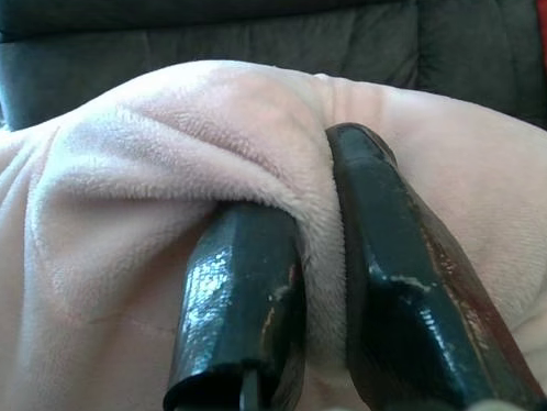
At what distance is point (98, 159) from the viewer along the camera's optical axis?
75 mm

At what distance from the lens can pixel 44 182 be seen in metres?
0.082

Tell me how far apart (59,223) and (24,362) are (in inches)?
1.10

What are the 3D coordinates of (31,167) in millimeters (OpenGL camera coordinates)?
(-56, 9, -100)

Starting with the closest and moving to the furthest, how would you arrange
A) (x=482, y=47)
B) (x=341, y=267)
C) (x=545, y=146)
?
1. (x=341, y=267)
2. (x=545, y=146)
3. (x=482, y=47)

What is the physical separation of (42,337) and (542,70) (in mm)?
740

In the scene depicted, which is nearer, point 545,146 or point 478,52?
point 545,146

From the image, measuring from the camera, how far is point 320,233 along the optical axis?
0.064 m

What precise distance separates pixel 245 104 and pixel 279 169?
16mm

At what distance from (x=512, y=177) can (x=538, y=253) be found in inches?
0.58

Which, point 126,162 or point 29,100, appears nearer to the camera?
point 126,162

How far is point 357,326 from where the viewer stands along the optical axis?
0.062m

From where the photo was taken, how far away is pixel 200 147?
6.9 centimetres

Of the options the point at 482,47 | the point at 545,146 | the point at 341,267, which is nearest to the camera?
the point at 341,267

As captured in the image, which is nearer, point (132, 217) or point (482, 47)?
point (132, 217)

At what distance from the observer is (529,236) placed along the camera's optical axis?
0.080 m

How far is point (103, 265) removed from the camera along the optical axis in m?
0.074

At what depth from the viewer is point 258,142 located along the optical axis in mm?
68

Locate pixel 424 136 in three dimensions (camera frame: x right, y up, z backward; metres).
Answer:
(0.033, 0.015, -0.098)

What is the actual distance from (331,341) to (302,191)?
2.3 centimetres

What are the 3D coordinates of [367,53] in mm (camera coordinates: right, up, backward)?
(141, 230, -657)

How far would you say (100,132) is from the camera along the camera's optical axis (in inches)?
3.06

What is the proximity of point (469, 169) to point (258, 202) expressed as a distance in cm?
4.6
